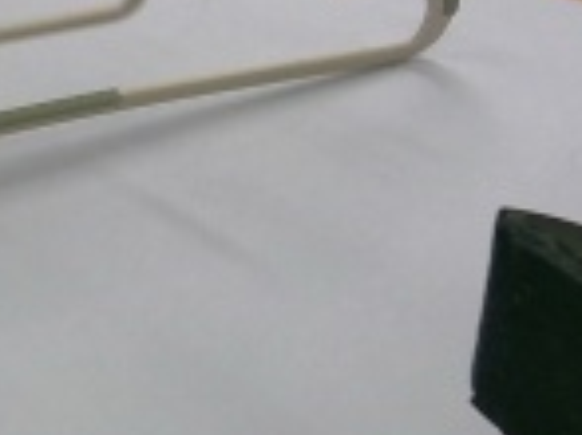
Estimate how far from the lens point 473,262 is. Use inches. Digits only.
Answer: 11.7
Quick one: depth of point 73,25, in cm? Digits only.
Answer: 36.6
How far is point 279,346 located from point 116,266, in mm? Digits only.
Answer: 60
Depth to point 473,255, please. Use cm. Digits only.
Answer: 30.0
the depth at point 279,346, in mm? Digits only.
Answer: 267
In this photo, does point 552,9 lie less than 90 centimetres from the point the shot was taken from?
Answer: yes
